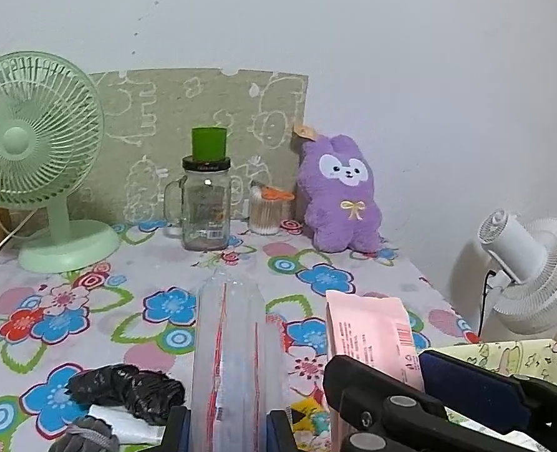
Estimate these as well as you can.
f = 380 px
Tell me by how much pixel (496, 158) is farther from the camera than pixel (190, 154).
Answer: It's 150 mm deeper.
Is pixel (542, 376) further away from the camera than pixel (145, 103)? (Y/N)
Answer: N
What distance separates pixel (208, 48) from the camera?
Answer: I'd estimate 607 mm.
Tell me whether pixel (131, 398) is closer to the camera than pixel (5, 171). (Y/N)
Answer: Y
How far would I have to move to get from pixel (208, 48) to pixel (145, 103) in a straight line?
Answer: Straight line: 145 mm.
